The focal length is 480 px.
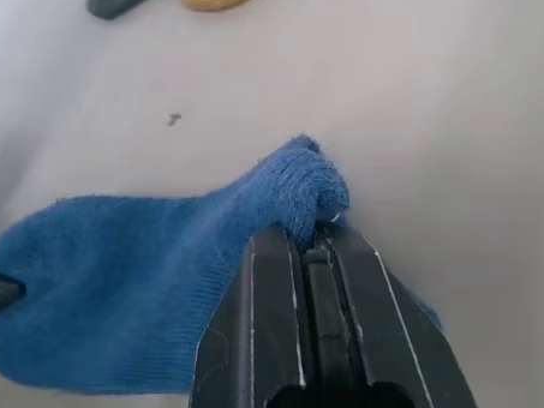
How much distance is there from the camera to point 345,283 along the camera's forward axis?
0.071 meters

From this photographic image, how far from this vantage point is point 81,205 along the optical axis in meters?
0.185

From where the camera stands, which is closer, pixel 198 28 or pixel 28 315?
pixel 28 315

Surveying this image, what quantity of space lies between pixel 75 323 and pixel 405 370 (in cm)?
13.9

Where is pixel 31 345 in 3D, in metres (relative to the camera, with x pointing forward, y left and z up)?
(0.179, 0.092, -0.055)

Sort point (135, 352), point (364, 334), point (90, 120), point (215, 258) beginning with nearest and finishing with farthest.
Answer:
point (364, 334) < point (215, 258) < point (135, 352) < point (90, 120)

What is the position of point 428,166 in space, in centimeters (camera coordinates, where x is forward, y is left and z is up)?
(17.2, -5.6, 1.4)

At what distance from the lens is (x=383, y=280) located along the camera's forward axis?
0.072 metres

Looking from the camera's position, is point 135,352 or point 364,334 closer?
point 364,334

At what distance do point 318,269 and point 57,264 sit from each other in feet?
0.450

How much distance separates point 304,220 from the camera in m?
0.087

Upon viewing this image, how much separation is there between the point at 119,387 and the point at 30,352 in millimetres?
56

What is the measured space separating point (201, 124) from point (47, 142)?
109 mm

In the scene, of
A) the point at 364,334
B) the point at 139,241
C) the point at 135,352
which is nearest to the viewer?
the point at 364,334

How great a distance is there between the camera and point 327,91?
0.209 metres

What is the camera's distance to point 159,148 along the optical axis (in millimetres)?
233

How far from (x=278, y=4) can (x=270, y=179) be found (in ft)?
0.590

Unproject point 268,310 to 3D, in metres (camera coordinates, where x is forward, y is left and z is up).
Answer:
(0.065, 0.000, -0.015)

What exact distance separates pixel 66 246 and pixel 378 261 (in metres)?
0.140

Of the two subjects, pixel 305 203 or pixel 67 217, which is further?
pixel 67 217

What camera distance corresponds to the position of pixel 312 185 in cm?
8.9

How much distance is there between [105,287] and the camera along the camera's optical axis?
0.541ft

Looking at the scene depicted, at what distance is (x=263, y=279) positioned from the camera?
7.0 centimetres
